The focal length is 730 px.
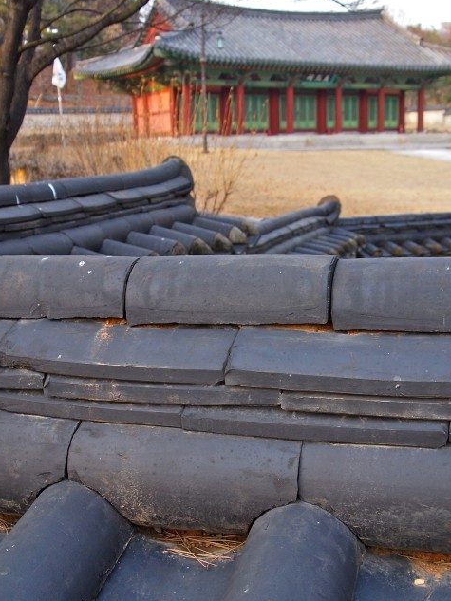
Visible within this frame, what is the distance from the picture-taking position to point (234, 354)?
139 cm

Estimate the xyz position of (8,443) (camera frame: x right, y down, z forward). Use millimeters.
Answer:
(-445, 295, 1500)

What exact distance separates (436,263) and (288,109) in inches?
1119

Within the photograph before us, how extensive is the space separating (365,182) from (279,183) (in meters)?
2.21

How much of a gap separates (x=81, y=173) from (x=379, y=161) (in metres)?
14.0

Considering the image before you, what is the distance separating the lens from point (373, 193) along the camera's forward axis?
1595 cm

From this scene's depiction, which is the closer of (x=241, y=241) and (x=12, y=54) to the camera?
(x=241, y=241)

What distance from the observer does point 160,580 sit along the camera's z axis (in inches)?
52.1

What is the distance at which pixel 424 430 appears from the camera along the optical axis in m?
1.25

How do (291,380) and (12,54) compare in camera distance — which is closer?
(291,380)

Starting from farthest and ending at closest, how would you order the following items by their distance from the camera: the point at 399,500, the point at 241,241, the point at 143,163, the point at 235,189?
1. the point at 235,189
2. the point at 143,163
3. the point at 241,241
4. the point at 399,500

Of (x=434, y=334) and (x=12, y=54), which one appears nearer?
(x=434, y=334)

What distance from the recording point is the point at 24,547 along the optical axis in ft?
4.15

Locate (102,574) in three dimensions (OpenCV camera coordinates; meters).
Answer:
(-0.23, 0.50, 1.32)

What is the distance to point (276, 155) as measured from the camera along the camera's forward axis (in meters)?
24.2

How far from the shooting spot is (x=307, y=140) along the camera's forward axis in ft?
89.8

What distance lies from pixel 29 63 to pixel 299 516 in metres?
7.55

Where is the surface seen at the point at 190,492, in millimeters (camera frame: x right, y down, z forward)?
(-66, 364, 1368)

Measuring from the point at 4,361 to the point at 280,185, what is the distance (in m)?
15.6

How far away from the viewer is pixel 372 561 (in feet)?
4.27

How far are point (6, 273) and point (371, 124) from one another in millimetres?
31063

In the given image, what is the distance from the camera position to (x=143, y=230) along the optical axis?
4574 millimetres

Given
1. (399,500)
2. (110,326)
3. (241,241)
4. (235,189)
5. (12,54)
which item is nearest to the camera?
(399,500)
